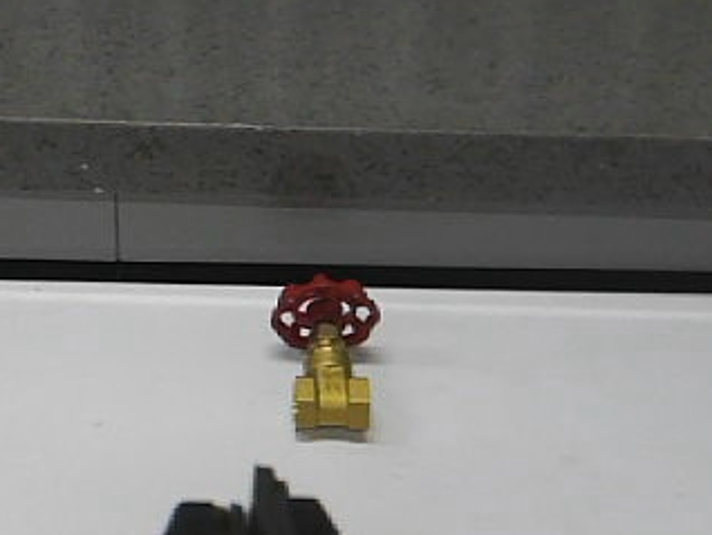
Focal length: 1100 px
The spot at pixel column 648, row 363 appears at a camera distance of 22.1 inches.
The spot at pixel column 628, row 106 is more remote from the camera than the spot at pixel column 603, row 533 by 4.7 inches.
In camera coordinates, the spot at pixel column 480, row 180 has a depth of 22.2 inches.
